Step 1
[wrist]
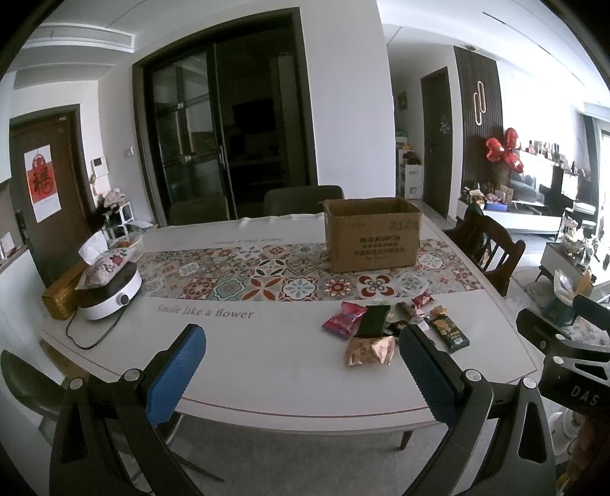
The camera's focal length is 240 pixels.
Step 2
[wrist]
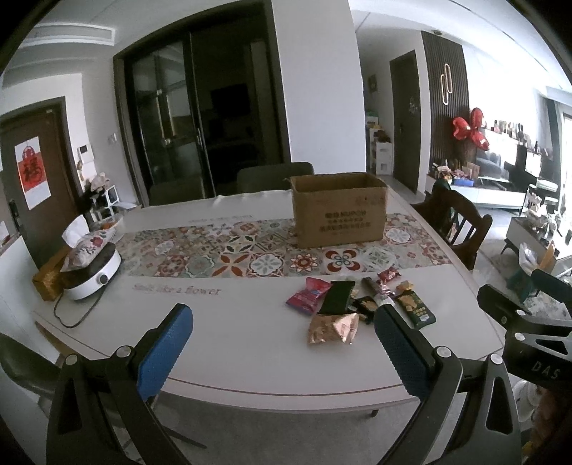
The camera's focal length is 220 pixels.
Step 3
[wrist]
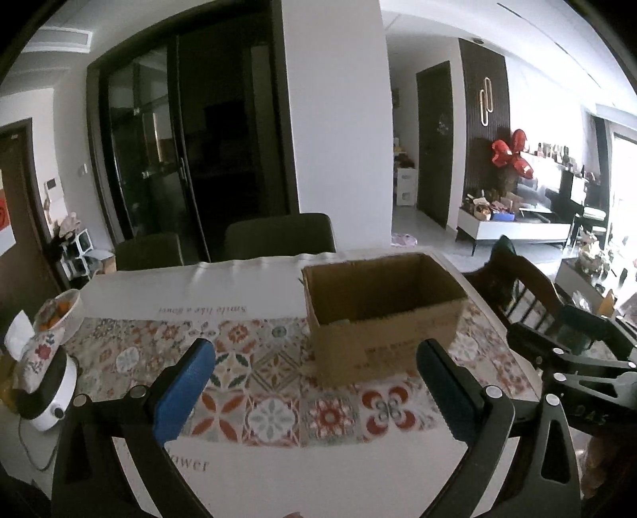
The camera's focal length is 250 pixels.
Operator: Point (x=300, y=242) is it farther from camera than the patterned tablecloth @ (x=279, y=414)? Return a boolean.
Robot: True
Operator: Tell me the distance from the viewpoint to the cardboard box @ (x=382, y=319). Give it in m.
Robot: I'd estimate 0.289 m.
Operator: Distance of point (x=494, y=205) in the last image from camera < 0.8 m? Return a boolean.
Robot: False
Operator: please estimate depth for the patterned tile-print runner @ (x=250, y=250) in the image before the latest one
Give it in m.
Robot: I'd say 0.576 m.
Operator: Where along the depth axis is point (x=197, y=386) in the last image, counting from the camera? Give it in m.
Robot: Roughly 0.089 m from the viewpoint.
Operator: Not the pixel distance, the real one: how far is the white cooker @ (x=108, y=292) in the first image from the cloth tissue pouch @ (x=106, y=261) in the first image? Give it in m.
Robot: Best guess: 0.099 m.
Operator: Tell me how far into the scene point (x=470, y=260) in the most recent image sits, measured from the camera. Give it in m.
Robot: Somewhere near 2.025 m.
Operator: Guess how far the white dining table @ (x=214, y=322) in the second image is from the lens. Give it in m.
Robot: I'd estimate 0.379 m.
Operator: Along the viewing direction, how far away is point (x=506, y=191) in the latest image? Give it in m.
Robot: About 1.945 m.
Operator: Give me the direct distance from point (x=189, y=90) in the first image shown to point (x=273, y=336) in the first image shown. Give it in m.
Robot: Around 2.035 m, point to point.
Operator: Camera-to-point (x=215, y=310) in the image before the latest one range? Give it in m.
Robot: Around 0.405 m.
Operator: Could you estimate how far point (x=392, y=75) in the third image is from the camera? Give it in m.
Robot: Approximately 2.978 m.
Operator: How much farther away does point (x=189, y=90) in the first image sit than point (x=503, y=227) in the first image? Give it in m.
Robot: Point (x=189, y=90) in the first image is 0.823 m farther back.
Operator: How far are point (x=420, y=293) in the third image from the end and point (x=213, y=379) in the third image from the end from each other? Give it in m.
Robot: Best guess: 0.452 m.
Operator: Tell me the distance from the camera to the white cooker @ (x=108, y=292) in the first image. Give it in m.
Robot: Its depth is about 0.474 m.
